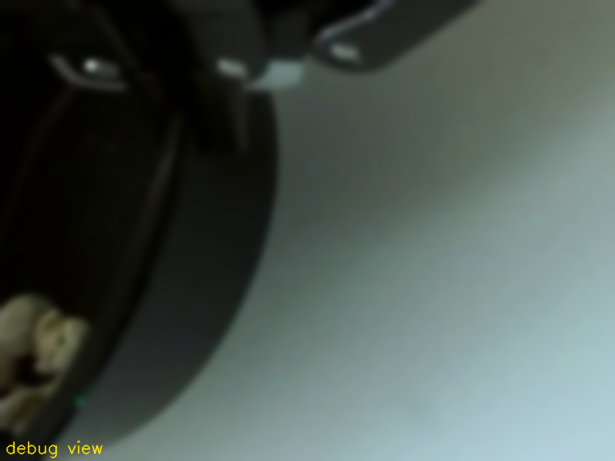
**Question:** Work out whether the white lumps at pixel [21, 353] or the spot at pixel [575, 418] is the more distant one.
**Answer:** the white lumps at pixel [21, 353]

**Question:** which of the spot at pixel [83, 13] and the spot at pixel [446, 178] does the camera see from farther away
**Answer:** the spot at pixel [446, 178]

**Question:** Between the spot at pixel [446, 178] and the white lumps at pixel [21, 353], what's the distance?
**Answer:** 135 mm

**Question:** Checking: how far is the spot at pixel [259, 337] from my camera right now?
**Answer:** 257 mm

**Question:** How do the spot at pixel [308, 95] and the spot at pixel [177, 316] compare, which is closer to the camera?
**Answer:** the spot at pixel [177, 316]

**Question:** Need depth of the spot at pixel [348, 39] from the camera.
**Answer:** 115 mm

